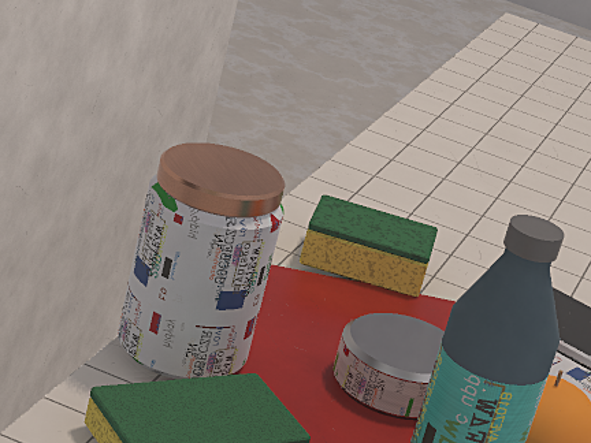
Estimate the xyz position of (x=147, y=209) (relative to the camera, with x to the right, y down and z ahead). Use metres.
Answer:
(-0.090, -0.007, 0.989)

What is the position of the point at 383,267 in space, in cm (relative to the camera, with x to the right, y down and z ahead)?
(6.5, 3.4, 118.8)

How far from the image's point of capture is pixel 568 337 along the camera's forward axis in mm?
1176

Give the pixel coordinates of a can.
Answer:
[387,363]

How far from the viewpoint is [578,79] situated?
179.8 centimetres

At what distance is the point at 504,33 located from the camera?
189.6cm

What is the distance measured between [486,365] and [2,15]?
81.1cm

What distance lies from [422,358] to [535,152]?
0.558 m

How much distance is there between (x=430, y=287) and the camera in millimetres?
1222

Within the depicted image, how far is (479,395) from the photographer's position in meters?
0.858

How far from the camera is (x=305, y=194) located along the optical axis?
132.7 cm

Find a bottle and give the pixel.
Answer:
(480,399)

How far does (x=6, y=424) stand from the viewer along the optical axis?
1.888 m

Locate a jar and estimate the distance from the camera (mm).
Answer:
(201,261), 972 mm

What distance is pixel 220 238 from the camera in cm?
96.6
